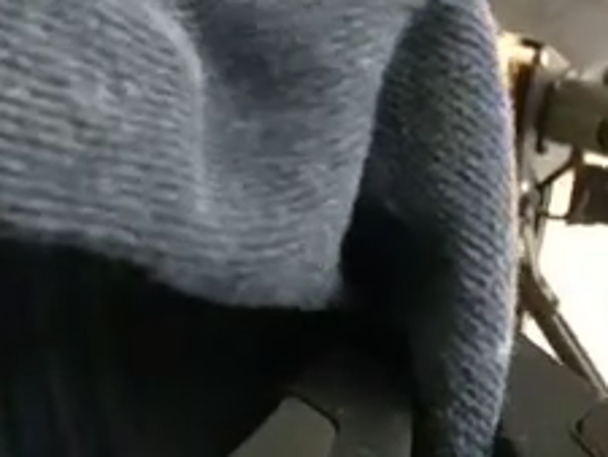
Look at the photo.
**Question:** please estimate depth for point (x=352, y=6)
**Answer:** 9.1 centimeters.

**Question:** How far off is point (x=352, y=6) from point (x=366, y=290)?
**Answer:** 3.1 centimeters.

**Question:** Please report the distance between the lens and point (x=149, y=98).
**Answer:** 9.2 centimeters.

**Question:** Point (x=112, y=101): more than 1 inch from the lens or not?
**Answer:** Yes.

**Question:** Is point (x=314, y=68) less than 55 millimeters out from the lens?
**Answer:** No.

